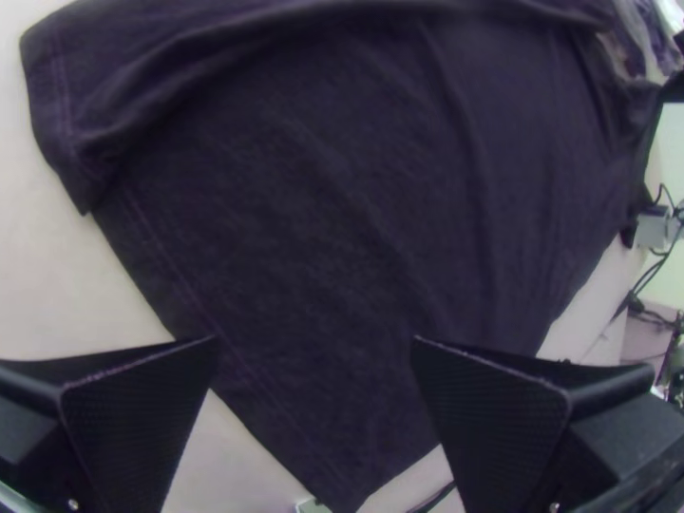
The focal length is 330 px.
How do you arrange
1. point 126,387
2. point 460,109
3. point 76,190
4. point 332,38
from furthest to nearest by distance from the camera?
point 460,109 > point 332,38 > point 76,190 > point 126,387

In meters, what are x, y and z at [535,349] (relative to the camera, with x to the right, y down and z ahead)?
(0.196, 0.091, 0.279)

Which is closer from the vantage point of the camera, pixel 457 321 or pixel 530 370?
pixel 530 370

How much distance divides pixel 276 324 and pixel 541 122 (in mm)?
291

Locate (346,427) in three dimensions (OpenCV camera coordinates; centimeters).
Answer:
(0.5, 12.3, 21.6)

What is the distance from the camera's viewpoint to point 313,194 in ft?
0.602

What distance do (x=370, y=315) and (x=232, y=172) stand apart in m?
0.121

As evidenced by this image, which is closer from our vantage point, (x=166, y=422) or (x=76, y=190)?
(x=166, y=422)

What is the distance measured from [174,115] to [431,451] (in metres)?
0.326

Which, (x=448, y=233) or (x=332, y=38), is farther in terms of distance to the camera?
(x=448, y=233)

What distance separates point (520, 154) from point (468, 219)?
8.7 centimetres

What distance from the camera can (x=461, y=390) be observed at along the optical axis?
0.080 metres

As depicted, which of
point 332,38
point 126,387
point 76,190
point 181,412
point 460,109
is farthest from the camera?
point 460,109

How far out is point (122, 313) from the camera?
154mm

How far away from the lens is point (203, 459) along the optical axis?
182 mm

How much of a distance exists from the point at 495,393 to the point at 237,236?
0.483 ft

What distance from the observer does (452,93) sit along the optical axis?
0.208 m

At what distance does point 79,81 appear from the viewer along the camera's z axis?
11.9cm

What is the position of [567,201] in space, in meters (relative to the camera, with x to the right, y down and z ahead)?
(0.234, -0.056, 0.277)

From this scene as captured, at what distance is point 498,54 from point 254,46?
207mm

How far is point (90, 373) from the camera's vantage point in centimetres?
4.4

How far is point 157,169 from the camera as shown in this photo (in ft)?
0.492

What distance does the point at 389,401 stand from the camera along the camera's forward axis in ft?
0.738
